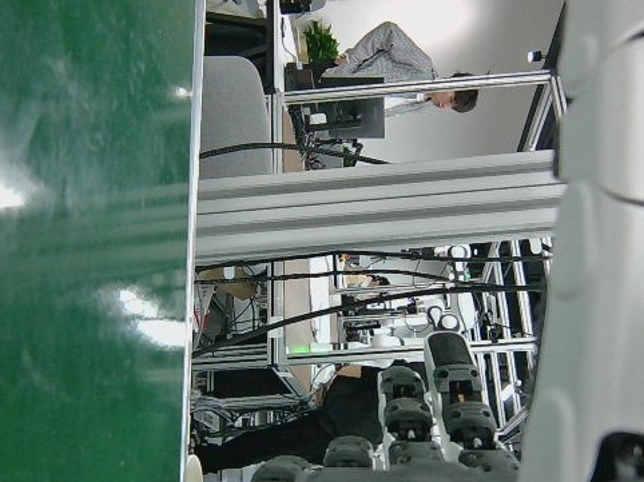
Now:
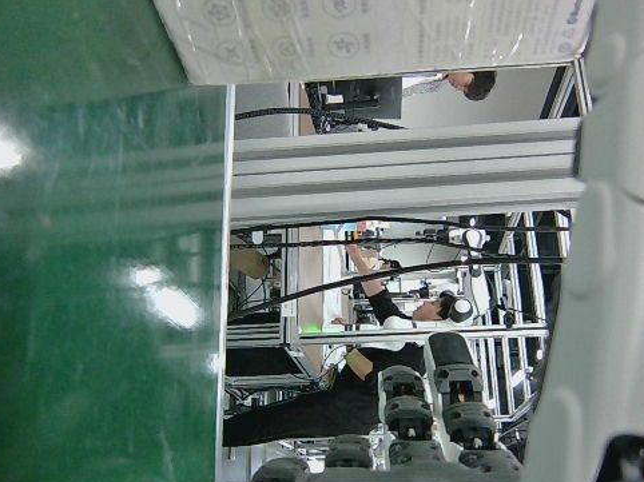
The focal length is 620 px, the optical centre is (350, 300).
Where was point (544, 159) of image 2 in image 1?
[523, 190]
